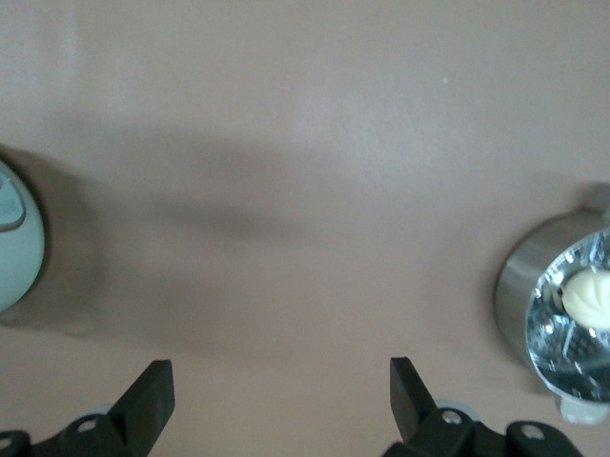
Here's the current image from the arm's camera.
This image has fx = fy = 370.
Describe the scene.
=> A camera looks down on a plain, pale surface with soft shadows across it. At the right edge is a round, shiny metal container with a cream-coloured item inside, and at the left edge is part of a rounded, pale blue-green object. Two black gripper fingers reach in from the bottom.
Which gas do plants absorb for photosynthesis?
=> Carbon dioxide
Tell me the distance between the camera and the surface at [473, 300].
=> Around 0.510 m.
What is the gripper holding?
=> The gripper isn't holding anything; its fingers are open and empty.
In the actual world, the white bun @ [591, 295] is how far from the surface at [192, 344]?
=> Around 0.537 m.
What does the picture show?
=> It shows an open black gripper above a pale surface, with a shiny metal container on the right and a pale blue-green object on the left, both partly cut off.
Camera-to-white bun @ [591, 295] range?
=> Around 0.461 m.
